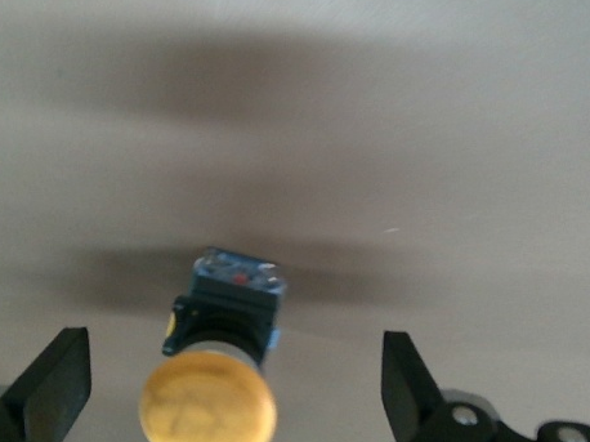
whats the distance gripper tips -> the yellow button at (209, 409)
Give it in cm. I estimate 2.9 centimeters.
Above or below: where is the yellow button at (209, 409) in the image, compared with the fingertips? The yellow button at (209, 409) appears below the fingertips in the image.
